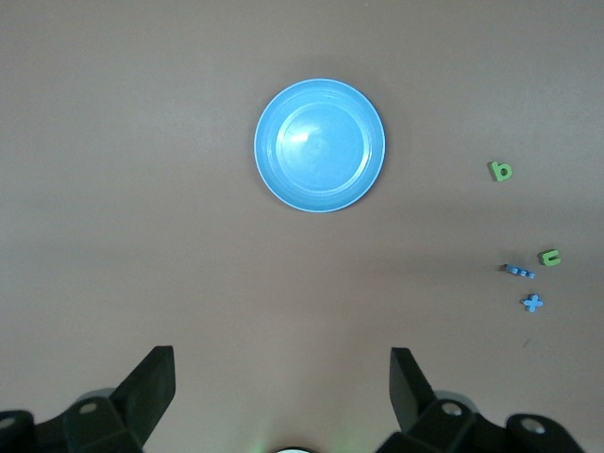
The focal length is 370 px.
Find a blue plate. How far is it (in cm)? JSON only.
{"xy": [319, 143], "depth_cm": 57.5}
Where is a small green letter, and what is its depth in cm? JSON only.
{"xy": [500, 170], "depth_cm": 56.0}
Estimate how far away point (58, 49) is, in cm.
58.5
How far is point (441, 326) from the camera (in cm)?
62.1
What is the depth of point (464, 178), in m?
0.571
